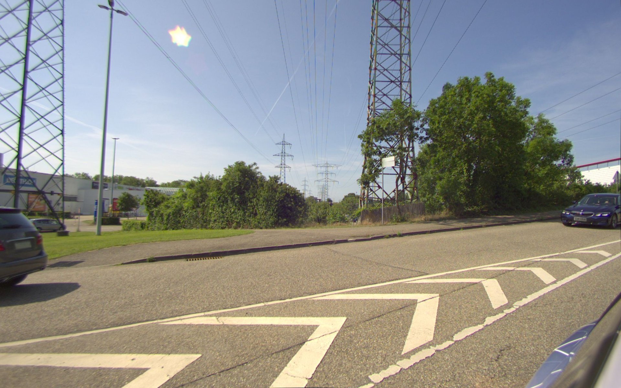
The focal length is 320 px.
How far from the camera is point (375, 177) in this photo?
18193mm

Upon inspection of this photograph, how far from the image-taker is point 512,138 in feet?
58.4

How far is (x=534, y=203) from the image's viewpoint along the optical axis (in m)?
21.9

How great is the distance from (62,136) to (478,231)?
3481 centimetres

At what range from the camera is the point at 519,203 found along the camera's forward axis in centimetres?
2088

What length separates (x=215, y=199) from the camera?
23.9 meters

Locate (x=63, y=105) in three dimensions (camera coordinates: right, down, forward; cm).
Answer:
(-2279, -761, 3010)

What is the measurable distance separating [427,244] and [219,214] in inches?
672

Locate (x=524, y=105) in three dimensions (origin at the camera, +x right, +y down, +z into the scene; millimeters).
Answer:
(12277, -4568, 18059)

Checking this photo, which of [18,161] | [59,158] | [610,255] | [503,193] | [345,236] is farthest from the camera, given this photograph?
[59,158]

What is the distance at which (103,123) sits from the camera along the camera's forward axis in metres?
20.9

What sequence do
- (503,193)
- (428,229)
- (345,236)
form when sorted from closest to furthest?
(345,236), (428,229), (503,193)

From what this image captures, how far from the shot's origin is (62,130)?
30014 mm

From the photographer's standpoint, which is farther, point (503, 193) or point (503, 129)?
point (503, 193)

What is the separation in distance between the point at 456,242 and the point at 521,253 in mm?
2128

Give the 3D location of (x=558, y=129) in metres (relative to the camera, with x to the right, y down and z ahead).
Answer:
(21.62, -5.01, 27.58)

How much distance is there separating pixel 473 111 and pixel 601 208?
6.83m

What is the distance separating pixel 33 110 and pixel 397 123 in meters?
33.7

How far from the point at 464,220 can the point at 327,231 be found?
7.59m

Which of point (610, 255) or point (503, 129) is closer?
point (610, 255)

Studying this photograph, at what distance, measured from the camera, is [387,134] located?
18464 millimetres

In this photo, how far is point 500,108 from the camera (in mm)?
17080

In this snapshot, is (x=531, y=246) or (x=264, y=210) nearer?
(x=531, y=246)
